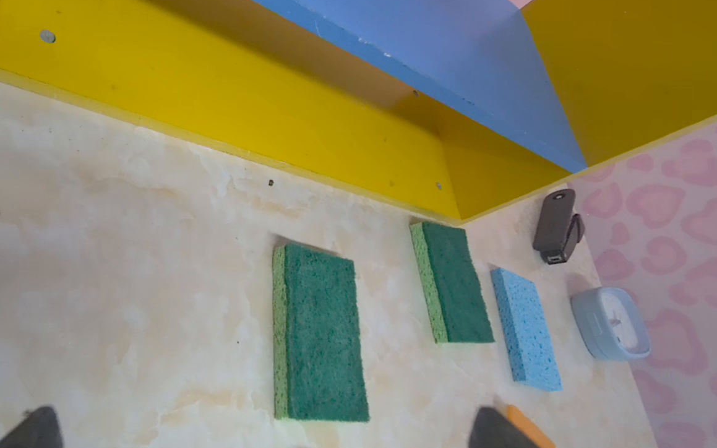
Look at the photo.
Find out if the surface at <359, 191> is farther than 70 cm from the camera No
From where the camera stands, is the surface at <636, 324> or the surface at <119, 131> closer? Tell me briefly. The closer one is the surface at <119, 131>.
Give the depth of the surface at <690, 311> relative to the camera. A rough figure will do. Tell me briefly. It's roughly 78 cm from the lens.
